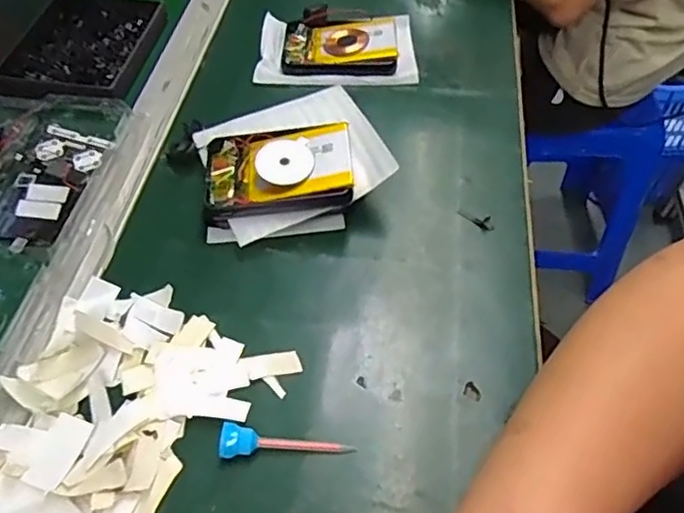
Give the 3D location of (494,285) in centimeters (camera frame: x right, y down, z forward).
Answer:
(10.6, 2.0, 41.6)

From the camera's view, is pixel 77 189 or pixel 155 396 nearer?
pixel 155 396

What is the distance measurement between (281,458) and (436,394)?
100 mm

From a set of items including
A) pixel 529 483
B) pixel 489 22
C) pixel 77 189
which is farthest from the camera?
pixel 489 22

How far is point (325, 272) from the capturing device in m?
0.419

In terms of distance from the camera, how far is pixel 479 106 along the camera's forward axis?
530 mm

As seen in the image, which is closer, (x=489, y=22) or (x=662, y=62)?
(x=489, y=22)

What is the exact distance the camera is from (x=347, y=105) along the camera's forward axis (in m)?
0.476

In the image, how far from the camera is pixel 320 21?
587mm

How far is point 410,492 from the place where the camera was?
0.326 m

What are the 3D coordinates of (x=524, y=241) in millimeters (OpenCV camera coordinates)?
(134, -11, 437)

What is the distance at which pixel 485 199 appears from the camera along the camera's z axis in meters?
0.458

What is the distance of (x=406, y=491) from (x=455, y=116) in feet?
1.069

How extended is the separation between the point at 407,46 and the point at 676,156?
3.359ft

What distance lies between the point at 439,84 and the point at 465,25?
0.309 feet

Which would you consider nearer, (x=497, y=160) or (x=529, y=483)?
(x=529, y=483)

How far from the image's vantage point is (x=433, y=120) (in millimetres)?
521

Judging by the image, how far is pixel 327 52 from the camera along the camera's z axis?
0.555 metres

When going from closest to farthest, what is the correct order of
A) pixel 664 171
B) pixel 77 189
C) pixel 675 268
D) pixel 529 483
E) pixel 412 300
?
pixel 529 483
pixel 675 268
pixel 412 300
pixel 77 189
pixel 664 171

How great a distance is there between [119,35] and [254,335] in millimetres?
366

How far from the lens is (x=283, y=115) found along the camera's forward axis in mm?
479

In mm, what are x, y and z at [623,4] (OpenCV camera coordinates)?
(390, -349, 828)

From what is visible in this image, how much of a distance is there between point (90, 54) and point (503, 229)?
0.413 meters
